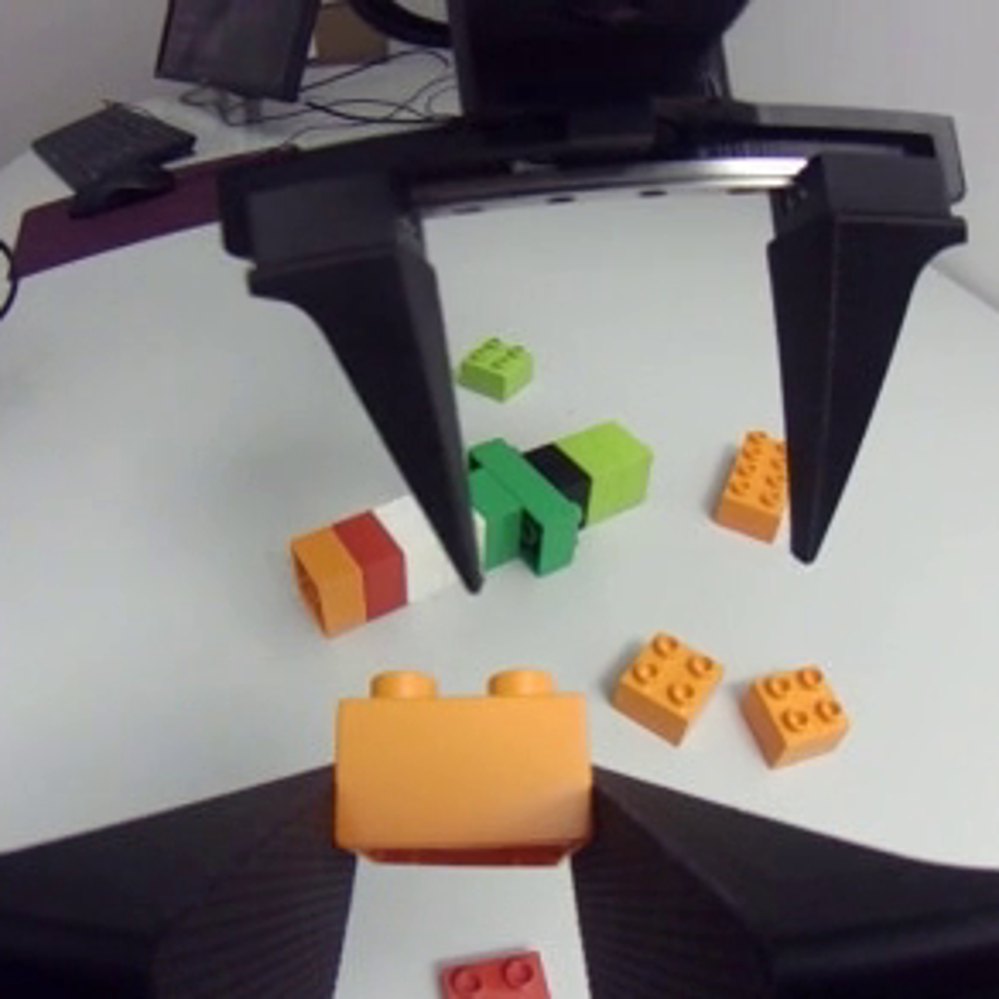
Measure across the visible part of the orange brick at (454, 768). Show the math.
Real size ≈ 3.4 cm
Opposite edges: (333, 768), (590, 768)
Apparent size = 590 − 333 = 257 px
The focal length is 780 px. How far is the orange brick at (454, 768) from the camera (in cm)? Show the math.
Distance = focal length × real size ÷ apparent size = 780 × 3.4 ÷ 257 = 10.3 cm
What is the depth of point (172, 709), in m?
0.29
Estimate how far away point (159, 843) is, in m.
0.06
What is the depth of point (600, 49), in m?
0.11
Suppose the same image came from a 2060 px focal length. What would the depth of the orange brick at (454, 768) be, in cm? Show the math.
Distance = focal length × real size ÷ apparent size = 2060 × 3.4 ÷ 257 = 27.3 cm
